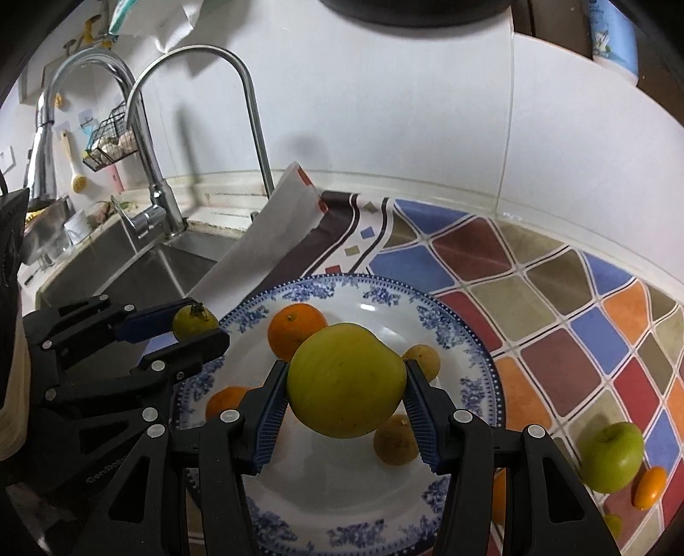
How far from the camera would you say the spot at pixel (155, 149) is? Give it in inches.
16.6 in

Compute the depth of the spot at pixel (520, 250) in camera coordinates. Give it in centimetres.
22.7 cm

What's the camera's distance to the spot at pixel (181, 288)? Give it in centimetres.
29.7 cm

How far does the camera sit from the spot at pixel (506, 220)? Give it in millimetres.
230 mm

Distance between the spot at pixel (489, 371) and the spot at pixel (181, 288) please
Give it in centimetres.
34.8 cm

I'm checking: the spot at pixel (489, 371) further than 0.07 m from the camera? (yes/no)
yes

